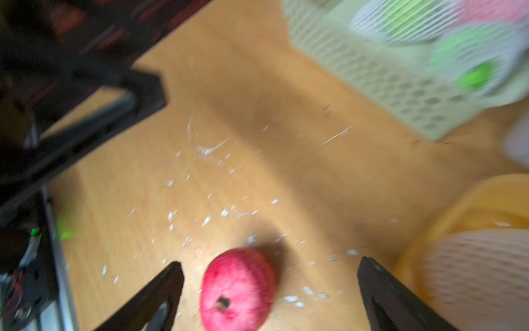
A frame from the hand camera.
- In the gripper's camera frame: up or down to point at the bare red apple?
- down
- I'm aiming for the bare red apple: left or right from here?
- left
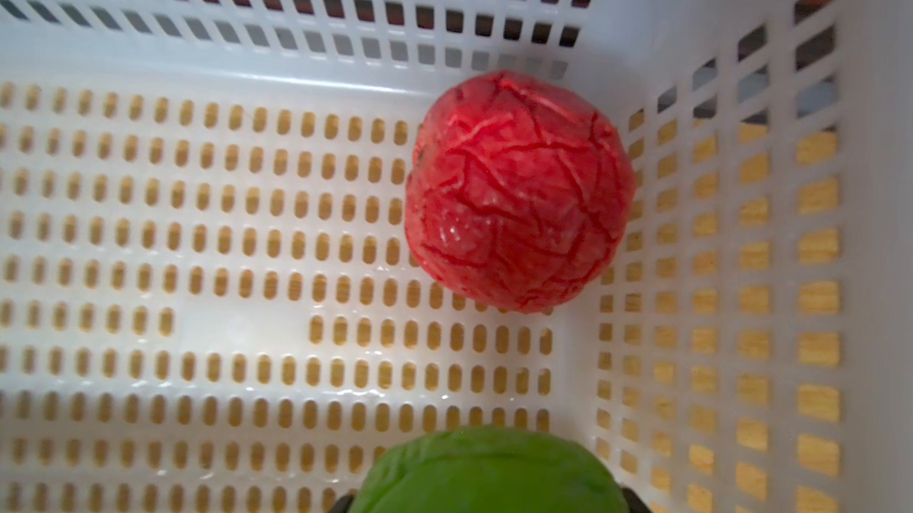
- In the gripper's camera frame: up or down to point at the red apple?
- up
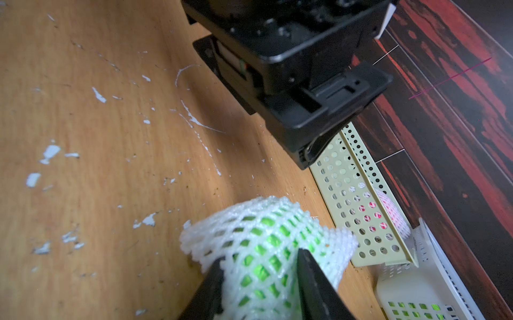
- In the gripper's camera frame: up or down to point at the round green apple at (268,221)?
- up
